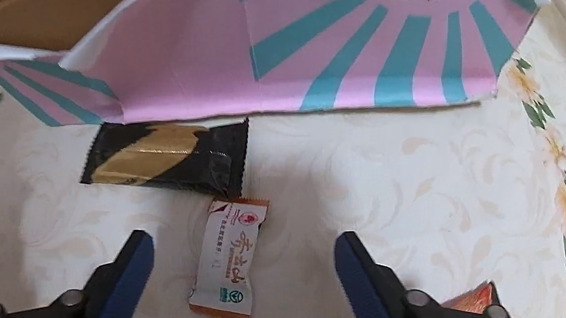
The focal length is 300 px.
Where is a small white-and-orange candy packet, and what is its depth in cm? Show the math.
Location: (228, 259)
Edge pixels: (201, 249), (252, 260)
Size in pixels = sqrt((252 - 201)^2 + (260 - 249)^2) = 52 px
Real size ≈ 2.3 cm
Depth = focal length * real size / size in pixels = 300 * 2.3 / 52 = 13.3 cm
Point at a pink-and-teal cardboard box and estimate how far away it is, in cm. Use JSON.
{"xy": [289, 29], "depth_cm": 11.5}
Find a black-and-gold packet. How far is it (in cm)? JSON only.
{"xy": [167, 157], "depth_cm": 15.2}
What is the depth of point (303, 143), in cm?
15.3
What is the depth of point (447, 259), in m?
0.115
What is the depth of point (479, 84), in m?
0.131
